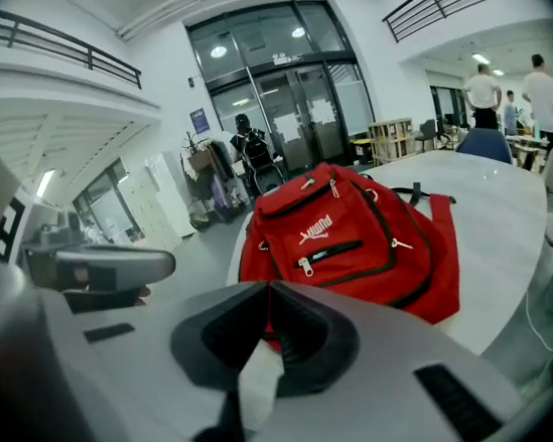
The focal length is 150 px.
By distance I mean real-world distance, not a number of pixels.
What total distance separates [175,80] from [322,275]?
3.581 m

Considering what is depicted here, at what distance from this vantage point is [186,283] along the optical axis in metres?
1.492

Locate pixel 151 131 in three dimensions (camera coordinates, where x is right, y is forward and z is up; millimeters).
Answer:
(-2375, 2068, 1665)

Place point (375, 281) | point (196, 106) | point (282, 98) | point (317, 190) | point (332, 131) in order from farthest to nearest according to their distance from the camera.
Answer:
point (332, 131) > point (282, 98) > point (196, 106) > point (317, 190) > point (375, 281)

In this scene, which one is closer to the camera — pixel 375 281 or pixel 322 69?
pixel 375 281

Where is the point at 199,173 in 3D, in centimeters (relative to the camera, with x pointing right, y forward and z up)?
(-123.1, 219.5, 74.9)

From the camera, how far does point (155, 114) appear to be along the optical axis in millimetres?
1873

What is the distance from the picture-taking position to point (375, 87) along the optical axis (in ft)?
7.020

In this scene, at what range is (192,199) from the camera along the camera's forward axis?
8.463 ft

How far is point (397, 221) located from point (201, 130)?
301.8 centimetres

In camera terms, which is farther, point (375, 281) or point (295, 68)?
point (295, 68)

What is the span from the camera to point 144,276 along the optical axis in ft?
0.315

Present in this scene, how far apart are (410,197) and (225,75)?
344.2cm

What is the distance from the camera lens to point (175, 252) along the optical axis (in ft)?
7.331

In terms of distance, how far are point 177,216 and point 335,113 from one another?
383.2 cm

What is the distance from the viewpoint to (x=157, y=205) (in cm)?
236.7

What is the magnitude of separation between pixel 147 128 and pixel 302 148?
10.449ft

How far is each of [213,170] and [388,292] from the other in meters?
2.539

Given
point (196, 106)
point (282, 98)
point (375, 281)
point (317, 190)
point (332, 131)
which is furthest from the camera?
point (332, 131)

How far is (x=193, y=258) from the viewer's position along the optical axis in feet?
6.244

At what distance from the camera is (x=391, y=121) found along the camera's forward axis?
64.29 inches

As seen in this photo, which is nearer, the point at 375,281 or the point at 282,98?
the point at 375,281

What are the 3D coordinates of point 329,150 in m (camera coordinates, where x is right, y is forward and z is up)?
(1.189, 3.042, 1.528)
